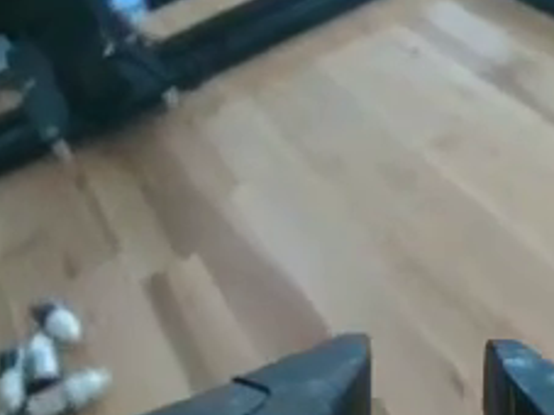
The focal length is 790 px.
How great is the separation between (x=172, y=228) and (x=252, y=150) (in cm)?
9.5

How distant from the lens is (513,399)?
8.6 centimetres

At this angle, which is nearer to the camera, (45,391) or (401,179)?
(45,391)

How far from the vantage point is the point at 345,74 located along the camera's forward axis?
68.5cm

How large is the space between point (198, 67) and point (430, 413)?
0.44 metres

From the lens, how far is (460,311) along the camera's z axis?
454 mm

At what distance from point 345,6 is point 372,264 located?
34.9cm

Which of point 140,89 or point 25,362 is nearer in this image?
point 25,362

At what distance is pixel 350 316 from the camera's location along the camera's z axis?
47.7cm

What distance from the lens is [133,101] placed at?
2.357 ft

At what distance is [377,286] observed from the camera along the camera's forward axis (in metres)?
0.49

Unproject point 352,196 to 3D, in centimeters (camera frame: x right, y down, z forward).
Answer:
(5.5, -0.8, 56.2)

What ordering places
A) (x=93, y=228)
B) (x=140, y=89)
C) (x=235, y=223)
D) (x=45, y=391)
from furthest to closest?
1. (x=140, y=89)
2. (x=93, y=228)
3. (x=235, y=223)
4. (x=45, y=391)

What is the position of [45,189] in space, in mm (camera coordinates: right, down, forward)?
(-189, -15, 679)

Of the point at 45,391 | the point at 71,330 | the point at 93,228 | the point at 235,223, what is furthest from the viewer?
the point at 93,228

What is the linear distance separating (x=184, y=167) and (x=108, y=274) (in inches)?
4.63

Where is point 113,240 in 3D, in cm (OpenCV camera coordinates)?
(-11.9, 2.5, 60.1)

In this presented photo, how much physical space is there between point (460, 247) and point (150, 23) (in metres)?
0.49

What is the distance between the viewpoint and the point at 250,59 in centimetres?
74.9

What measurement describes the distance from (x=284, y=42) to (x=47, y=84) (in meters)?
0.22

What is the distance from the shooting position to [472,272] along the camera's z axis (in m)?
0.47

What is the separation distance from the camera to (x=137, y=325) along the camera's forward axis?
525 mm

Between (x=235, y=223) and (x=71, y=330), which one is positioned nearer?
(x=71, y=330)
